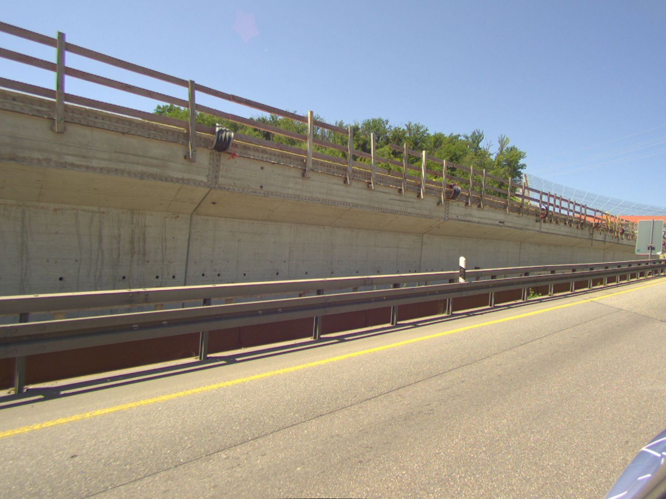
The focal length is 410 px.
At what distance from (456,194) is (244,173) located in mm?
9230

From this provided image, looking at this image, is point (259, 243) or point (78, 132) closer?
point (78, 132)

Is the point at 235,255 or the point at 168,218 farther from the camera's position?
the point at 235,255

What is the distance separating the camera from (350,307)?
22.5 ft

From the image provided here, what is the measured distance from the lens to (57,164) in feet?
24.2

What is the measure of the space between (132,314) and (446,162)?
12.0 metres

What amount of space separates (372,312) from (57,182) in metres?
6.61

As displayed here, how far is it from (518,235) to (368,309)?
57.1 feet

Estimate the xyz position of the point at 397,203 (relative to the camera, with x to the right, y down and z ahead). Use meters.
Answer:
(2.22, -1.54, 14.19)

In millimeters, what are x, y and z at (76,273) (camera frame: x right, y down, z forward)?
(-5396, 491, 8569)

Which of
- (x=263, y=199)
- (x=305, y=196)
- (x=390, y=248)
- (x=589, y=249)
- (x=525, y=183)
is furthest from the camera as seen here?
(x=589, y=249)

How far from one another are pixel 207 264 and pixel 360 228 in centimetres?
577

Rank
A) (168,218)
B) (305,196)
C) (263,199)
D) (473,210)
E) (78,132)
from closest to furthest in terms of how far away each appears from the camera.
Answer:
(78,132) < (168,218) < (263,199) < (305,196) < (473,210)

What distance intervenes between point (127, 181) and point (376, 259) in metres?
9.03

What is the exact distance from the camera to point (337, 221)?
1329 cm

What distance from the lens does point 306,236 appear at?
12781mm

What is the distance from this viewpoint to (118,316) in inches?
361

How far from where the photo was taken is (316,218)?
41.7ft

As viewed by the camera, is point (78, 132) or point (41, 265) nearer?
point (78, 132)

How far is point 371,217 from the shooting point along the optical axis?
45.5 ft

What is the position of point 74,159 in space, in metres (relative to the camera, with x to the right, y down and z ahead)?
(-4.80, -1.60, 7.55)

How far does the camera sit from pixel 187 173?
29.7 ft

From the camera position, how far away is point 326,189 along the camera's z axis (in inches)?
468
